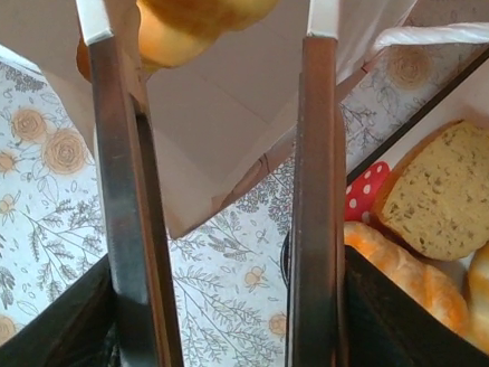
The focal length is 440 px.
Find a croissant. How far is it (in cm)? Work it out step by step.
Position in the image: (420, 280)
Opposite edges: (349, 222), (467, 318)
Apparent size = √((467 - 349)² + (318 - 222)²) = 152 px
Physical size ≈ 10.6 cm
Depth = focal length · physical size / apparent size = 440 · 10.6 / 152 = 30.7 cm
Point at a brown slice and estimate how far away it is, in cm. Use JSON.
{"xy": [442, 199], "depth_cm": 33.5}
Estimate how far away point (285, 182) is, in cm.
36.6
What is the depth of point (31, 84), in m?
0.382
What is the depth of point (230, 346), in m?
0.353
